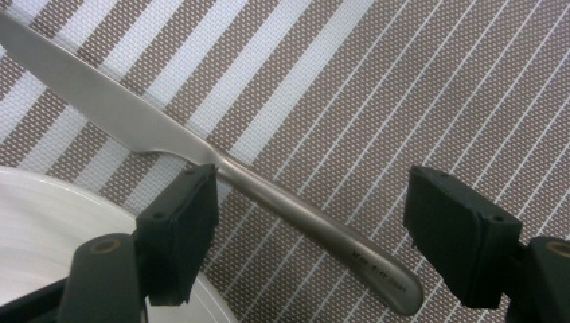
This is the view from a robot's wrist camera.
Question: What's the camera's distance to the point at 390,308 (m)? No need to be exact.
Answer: The point at 390,308 sits about 0.13 m away.

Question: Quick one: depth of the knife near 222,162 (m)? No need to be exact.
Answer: Around 0.13 m.

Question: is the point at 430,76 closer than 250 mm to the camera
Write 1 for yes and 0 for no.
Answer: 1

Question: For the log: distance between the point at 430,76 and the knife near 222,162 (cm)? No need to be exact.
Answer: It's about 11 cm.

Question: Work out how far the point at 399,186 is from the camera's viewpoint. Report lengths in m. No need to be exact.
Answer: That's 0.14 m.

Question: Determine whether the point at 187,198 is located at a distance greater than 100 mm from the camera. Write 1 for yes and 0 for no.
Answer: 0

